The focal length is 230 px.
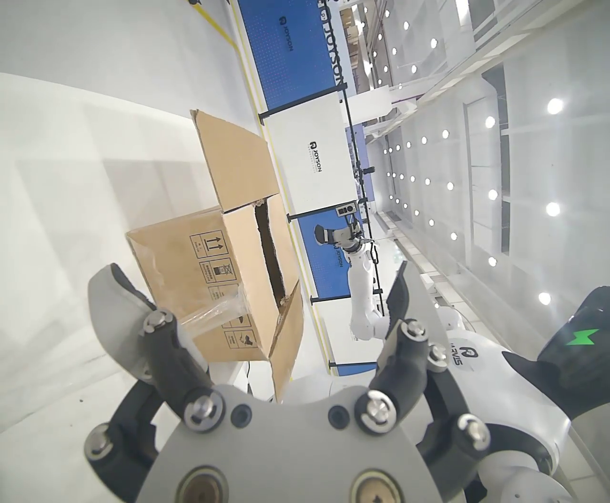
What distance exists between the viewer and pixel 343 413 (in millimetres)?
57

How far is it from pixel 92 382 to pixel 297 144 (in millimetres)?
3181

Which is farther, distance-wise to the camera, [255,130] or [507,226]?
[507,226]

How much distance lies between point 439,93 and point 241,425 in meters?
7.225

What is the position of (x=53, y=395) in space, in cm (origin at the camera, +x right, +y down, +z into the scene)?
(-23.7, 13.9, 20.4)

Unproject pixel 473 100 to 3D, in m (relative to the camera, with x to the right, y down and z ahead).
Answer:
(3.853, -3.284, 4.525)

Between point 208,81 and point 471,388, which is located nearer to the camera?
point 471,388

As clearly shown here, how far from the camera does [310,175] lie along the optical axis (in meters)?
3.085

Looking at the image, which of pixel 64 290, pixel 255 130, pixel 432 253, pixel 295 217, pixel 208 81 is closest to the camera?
pixel 64 290

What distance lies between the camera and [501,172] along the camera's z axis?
4.286m

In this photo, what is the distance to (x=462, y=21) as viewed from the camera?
3.795 m

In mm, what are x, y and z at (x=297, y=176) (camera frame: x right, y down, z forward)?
(75, -1081, 3132)

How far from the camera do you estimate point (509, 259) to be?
4.489 meters

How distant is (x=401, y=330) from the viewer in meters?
0.081

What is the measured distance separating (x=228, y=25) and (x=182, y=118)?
3112mm

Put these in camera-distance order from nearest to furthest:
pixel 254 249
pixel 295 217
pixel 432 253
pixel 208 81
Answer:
pixel 254 249, pixel 208 81, pixel 295 217, pixel 432 253

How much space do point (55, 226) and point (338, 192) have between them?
309.1 centimetres

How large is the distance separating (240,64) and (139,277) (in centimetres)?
331.0

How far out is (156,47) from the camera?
1.296 m

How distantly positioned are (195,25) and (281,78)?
4.001 ft

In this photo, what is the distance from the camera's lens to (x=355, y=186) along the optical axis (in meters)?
3.001

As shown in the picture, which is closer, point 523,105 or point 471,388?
point 471,388

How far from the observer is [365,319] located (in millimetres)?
827
